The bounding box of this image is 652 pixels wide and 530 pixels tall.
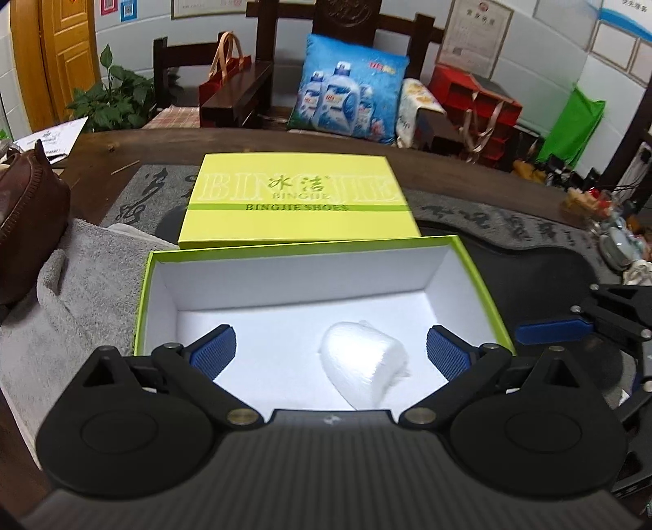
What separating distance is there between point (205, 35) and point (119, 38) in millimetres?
532

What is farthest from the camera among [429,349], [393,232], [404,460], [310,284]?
[393,232]

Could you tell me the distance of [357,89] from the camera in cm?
98.2

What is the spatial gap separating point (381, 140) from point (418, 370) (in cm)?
98.6

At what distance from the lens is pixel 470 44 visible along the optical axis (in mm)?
1091

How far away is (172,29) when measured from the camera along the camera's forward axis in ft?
3.310

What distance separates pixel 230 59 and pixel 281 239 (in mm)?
1030

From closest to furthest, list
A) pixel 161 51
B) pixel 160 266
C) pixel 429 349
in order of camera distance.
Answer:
pixel 429 349 < pixel 160 266 < pixel 161 51

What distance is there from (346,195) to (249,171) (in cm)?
14.2

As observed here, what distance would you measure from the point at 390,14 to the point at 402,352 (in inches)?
52.67

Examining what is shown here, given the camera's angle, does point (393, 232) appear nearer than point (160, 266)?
No

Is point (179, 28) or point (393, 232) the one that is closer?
point (393, 232)

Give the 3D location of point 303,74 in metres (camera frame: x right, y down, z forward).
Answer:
(-0.110, -0.690, 1.003)

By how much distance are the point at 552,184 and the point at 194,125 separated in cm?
158.4

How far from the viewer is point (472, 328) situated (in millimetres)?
264

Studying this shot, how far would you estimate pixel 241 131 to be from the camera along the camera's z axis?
547mm

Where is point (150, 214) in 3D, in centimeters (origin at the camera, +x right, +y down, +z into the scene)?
(-26.0, -6.1, 37.5)

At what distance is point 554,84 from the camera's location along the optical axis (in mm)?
1148

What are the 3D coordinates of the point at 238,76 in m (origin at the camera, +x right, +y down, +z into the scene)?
(-0.334, -0.643, 0.909)

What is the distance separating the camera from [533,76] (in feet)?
3.765

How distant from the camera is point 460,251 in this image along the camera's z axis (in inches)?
10.94

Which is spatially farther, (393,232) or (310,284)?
(393,232)

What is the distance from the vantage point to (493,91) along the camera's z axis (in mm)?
1074
